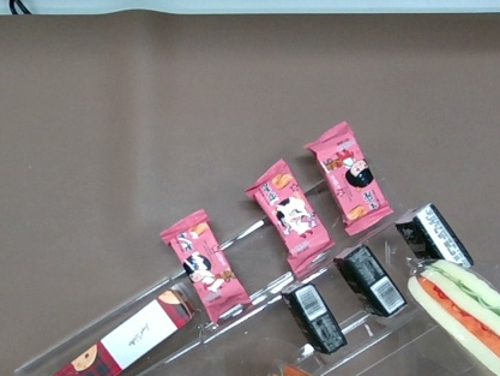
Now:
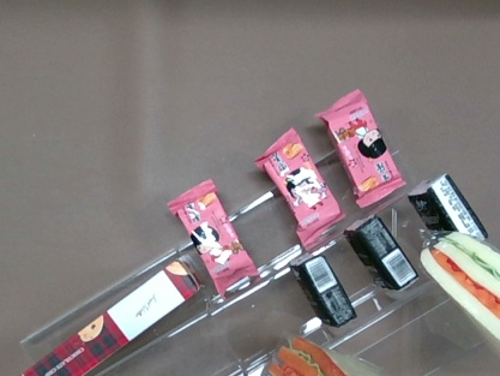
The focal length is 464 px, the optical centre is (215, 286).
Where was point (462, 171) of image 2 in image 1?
[447, 199]
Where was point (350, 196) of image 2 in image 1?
[340, 224]
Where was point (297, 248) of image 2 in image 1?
[289, 275]
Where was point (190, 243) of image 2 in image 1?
[182, 271]
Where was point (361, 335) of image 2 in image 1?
[352, 362]
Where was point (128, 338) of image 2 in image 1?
[122, 366]
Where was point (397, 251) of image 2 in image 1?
[385, 279]
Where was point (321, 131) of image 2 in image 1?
[310, 161]
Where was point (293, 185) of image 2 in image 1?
[282, 214]
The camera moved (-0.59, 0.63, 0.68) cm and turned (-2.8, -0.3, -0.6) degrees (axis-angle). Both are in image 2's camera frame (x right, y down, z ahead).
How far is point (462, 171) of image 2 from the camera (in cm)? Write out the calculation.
Same point in image 1: (447, 199)
Lens distortion: small
Corrected for the turn = (447, 199) rotated by (2.8, 0.3, 0.6) degrees = (453, 178)
Shift in x = 453 - 462 = -9 px, too small to triangulate
Depth ≈ 57.5 cm
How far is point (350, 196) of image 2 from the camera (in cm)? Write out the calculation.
Same point in image 1: (340, 224)
Lens distortion: small
Corrected for the turn = (340, 224) rotated by (2.8, 0.3, 0.6) degrees = (344, 202)
Shift in x = 344 - 350 = -6 px, too small to triangulate
Depth ≈ 57.1 cm
